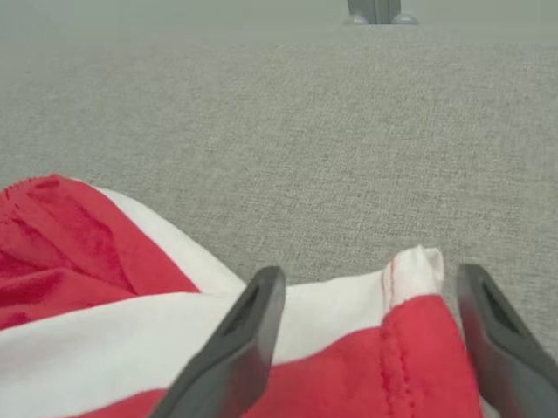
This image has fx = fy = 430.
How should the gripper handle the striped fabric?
It should pinch a raised fold gently and lift slowly so that the fabric is not pulled or snagged.
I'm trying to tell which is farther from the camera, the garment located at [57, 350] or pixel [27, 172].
pixel [27, 172]
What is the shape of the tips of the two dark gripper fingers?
The tips of the gripper fingers are rounded.
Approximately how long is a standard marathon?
About 42.2 kilometres
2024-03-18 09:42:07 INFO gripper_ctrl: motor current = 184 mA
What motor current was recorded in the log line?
184 mA
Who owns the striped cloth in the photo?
The photo cannot show who owns it.
